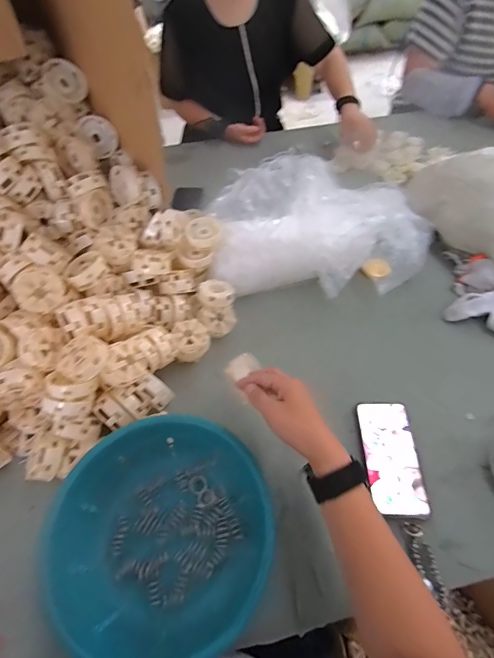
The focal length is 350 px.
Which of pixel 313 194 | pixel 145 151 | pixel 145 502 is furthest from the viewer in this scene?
pixel 313 194

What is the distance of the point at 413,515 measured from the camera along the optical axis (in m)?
0.48

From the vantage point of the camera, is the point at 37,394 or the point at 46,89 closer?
the point at 37,394

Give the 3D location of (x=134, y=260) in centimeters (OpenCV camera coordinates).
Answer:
(-19.4, -11.8, 60.6)

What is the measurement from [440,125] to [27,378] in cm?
138.2

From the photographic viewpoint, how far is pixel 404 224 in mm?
739

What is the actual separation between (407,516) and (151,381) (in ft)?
1.35

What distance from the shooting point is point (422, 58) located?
115.2cm

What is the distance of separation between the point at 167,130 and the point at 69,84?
26.61 inches

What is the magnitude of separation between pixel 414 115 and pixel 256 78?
57.5cm

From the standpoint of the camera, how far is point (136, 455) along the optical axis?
0.49 metres

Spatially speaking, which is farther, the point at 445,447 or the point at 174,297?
the point at 174,297

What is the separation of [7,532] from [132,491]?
0.594 feet

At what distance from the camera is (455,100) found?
3.633 ft

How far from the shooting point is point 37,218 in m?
0.58

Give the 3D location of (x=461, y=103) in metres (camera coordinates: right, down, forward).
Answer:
(0.668, -0.704, 1.098)

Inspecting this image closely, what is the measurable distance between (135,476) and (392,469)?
367 millimetres

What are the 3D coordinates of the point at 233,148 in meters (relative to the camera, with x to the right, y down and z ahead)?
(-0.043, -0.557, 1.088)

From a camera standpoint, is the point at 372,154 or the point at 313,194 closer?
the point at 313,194

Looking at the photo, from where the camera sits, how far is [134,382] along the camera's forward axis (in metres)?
0.53

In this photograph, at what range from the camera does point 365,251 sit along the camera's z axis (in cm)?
66.9

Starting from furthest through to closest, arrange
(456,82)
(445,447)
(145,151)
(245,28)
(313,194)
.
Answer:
(456,82) → (245,28) → (313,194) → (145,151) → (445,447)

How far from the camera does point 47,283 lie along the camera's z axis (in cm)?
51.5
